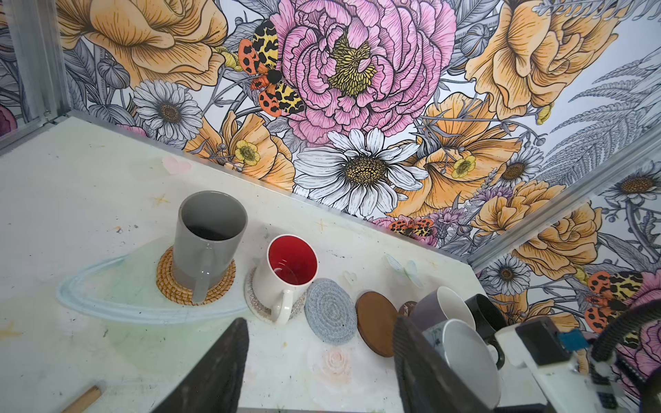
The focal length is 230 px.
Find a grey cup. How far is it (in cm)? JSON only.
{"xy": [211, 243], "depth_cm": 26.6}
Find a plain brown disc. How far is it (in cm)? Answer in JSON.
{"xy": [375, 329], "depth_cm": 43.0}
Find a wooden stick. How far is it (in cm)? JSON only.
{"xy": [82, 398], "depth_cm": 22.1}
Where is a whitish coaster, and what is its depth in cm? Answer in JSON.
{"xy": [250, 297], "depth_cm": 36.6}
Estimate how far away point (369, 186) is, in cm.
62.3
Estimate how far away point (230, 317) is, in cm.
33.9
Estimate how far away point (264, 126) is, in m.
0.510
